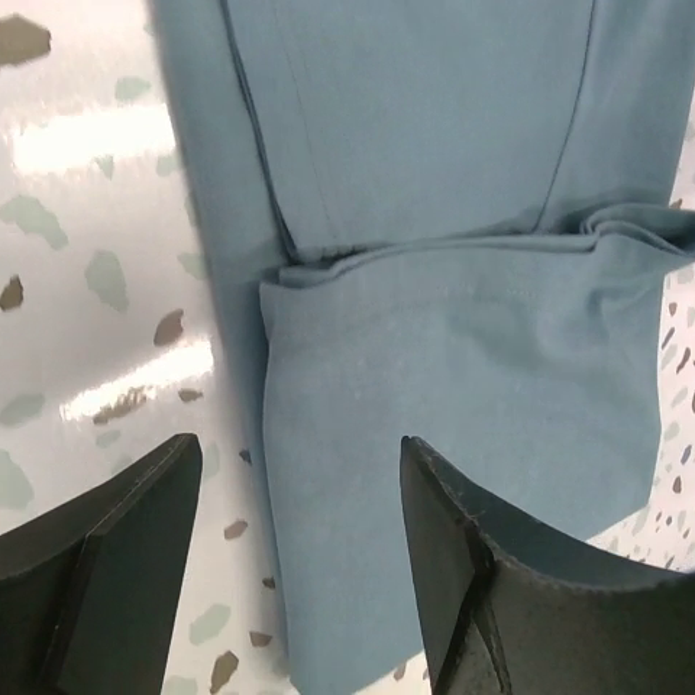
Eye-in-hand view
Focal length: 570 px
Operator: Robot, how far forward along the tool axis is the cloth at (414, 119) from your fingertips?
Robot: 135 millimetres
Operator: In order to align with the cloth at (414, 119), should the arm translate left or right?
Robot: right
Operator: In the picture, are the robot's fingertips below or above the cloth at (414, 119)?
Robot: below
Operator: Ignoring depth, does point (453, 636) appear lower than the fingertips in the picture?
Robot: yes
